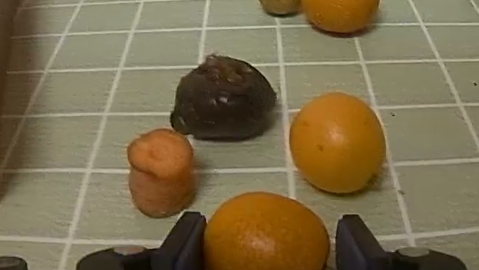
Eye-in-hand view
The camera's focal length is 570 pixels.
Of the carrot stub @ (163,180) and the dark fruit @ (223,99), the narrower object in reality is the carrot stub.
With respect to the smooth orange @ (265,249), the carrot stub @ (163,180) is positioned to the left in the frame.
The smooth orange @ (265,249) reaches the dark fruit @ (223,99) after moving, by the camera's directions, 17 millimetres to the left, 36 millimetres up and 73 millimetres forward.
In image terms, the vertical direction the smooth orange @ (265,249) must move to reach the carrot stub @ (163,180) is up.
